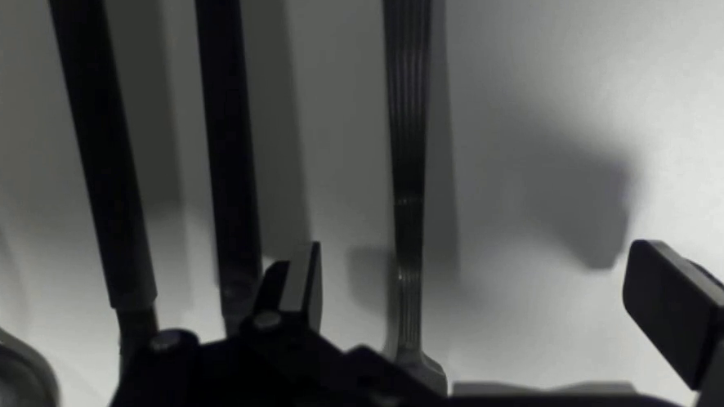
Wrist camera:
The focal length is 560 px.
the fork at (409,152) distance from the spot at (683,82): 7cm
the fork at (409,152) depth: 15cm
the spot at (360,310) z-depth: 17cm
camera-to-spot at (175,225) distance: 16cm
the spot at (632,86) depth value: 15cm
